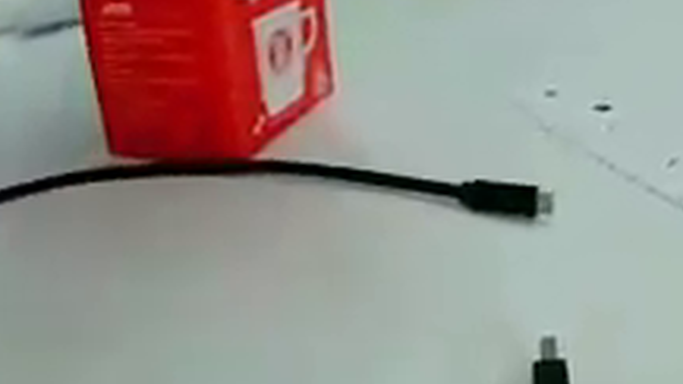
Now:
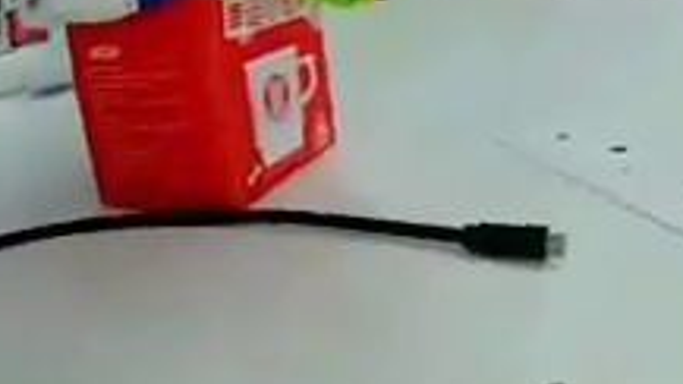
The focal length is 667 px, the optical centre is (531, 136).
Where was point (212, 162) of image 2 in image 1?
[219, 114]
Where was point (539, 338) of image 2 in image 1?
[530, 292]
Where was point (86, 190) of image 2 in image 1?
[94, 139]
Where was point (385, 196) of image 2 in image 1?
[383, 148]
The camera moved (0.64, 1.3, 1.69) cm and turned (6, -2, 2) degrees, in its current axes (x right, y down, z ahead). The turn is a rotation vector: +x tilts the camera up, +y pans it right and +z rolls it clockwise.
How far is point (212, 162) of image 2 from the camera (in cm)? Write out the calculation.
In image 1: (219, 114)
Lens distortion: too large to triangulate
Estimated depth: about 24.9 cm
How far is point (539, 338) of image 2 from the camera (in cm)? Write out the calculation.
In image 1: (530, 292)
Lens distortion: too large to triangulate
Estimated depth: about 17.9 cm
